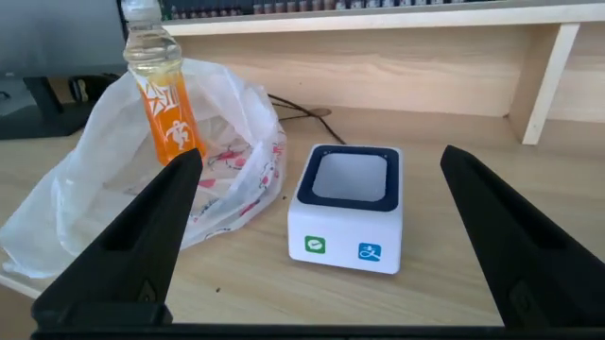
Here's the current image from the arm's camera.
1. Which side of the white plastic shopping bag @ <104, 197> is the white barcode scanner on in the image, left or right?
right
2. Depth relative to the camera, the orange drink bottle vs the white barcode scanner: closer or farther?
farther
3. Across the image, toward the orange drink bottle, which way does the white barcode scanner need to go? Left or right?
left
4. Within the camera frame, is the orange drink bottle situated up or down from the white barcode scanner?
up
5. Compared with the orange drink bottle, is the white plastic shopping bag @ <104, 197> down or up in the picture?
down
